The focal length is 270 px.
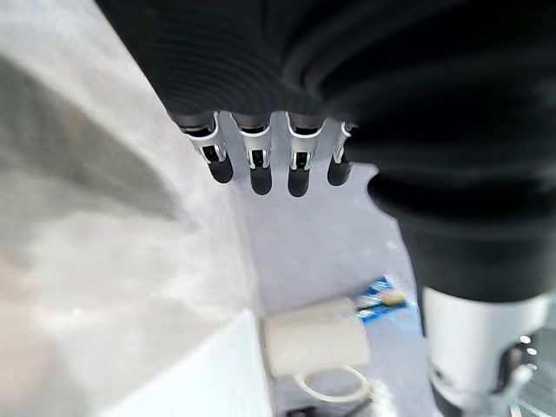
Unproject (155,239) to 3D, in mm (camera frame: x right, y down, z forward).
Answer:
(-65, 7, 138)

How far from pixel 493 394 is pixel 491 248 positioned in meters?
0.056

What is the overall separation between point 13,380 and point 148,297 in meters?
0.060

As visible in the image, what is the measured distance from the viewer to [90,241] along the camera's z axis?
0.096 m

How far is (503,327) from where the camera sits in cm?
7.4

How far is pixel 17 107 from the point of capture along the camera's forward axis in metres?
0.077

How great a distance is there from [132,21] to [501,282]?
0.102 meters

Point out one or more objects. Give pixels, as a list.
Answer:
- paste tube (380, 295)
- cup (314, 347)

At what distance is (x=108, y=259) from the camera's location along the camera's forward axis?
4.05 inches

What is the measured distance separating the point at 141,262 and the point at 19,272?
54mm

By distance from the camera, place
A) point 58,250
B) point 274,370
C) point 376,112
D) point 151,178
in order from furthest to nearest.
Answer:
1. point 274,370
2. point 151,178
3. point 58,250
4. point 376,112

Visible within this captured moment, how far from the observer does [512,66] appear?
43mm

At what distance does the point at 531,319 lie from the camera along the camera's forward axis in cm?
7.0

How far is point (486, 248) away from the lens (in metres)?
0.063

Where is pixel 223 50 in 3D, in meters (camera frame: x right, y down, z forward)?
(-0.013, -0.039, 0.060)

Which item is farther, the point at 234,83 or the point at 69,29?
the point at 69,29

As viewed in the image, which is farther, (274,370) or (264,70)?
(274,370)

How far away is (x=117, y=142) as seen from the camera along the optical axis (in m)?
0.121
